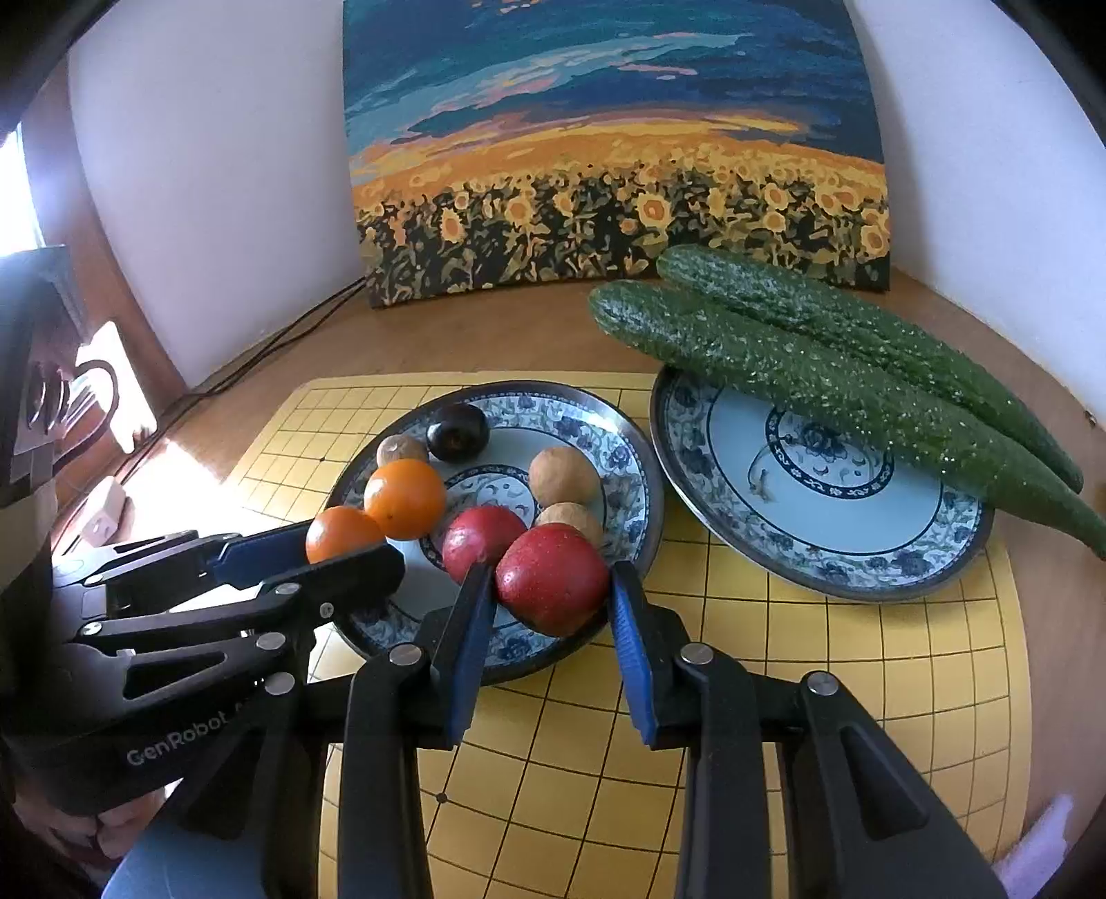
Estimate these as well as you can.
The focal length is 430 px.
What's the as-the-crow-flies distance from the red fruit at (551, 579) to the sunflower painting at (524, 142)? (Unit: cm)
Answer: 34.2 cm
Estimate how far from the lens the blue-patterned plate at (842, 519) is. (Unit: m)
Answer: 0.141 m
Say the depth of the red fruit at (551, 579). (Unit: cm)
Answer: 10.5 cm
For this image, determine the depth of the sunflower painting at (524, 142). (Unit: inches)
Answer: 10.9 in
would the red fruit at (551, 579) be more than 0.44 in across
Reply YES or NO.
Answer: YES
